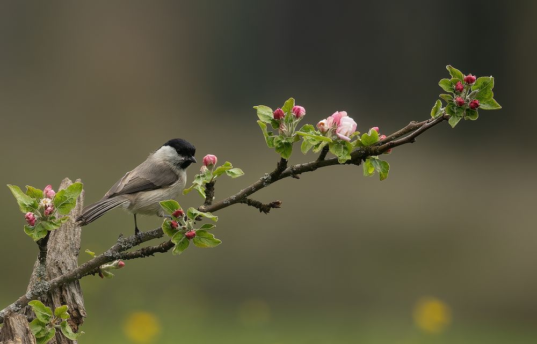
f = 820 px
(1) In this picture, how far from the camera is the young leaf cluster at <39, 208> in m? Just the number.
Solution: 0.689
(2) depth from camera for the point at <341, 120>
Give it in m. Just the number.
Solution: 0.692
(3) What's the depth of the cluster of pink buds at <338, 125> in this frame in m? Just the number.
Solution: 0.691
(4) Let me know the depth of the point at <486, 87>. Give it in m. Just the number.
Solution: 0.687
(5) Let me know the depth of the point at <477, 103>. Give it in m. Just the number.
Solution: 0.684
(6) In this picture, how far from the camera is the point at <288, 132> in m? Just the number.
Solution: 0.698
